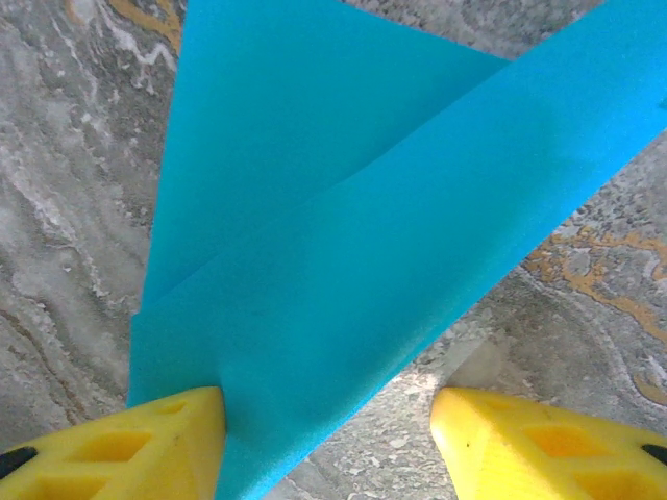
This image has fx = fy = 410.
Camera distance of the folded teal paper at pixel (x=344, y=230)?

The depth is 0.076 m.

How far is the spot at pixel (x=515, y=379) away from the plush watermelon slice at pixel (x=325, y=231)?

I can't tell, because I don't see any plush watermelon slice.

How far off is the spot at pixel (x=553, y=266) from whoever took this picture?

Maybe 0.078 m.

